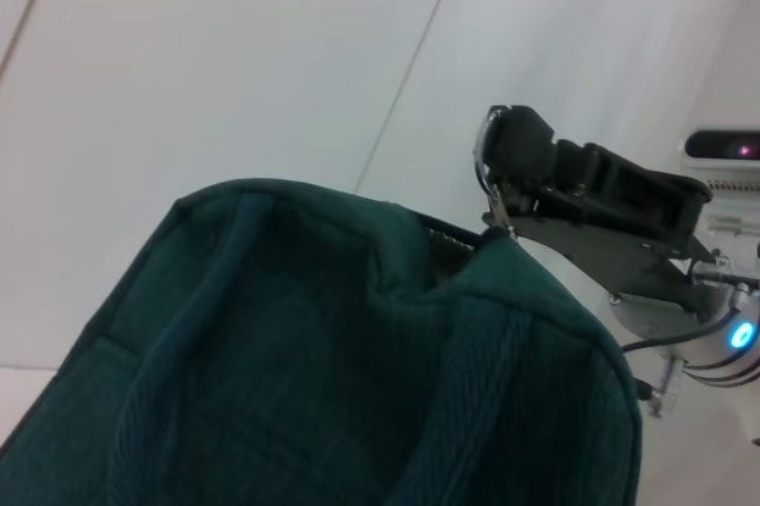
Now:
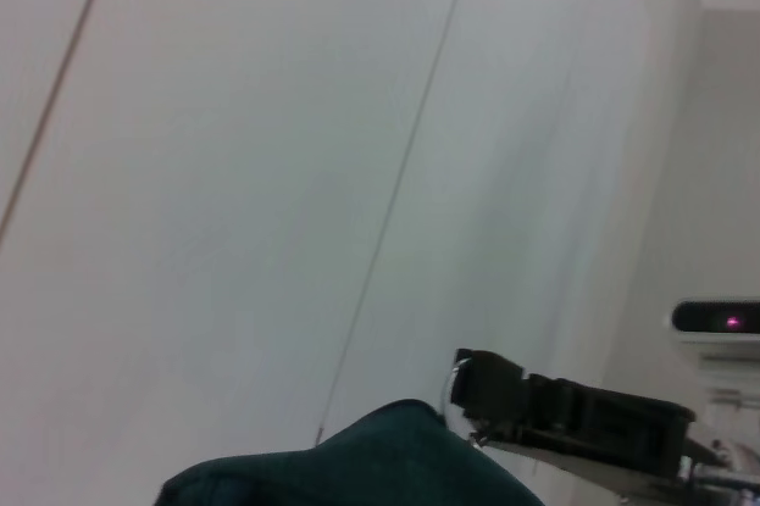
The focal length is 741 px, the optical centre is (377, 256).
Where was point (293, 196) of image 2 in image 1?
[317, 14]
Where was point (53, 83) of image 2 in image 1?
out of view
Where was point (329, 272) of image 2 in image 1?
[346, 102]
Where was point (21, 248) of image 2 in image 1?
[50, 8]
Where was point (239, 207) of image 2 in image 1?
[262, 14]
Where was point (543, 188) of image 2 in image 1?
[574, 62]
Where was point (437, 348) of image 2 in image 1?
[445, 203]
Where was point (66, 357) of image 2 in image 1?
[87, 127]
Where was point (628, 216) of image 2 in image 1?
[660, 111]
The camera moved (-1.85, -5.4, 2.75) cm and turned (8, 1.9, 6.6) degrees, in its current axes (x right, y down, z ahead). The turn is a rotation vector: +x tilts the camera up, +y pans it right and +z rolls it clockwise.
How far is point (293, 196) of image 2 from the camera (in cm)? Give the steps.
Match in image 1: (317, 14)
Lens distortion: small
Corrected for the turn = (317, 14) rotated by (-8, -1.9, -6.6) degrees = (274, 133)
Shift in y = 133 - 196 = -63 px
Pixels from centre = 133 - 256 = -123 px
Depth = (focal length × move down - pixels from centre × move ahead) / shift = (741 × (-5.4) - (-123) × 2.75) / (-63) = (-4001.4 - (-338.25)) / (-63) = -3663.15 / (-63) = 58.1 cm
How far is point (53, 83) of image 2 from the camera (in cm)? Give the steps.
Match in image 1: out of view, so can't triangulate
Depth ≈ 40.5 cm
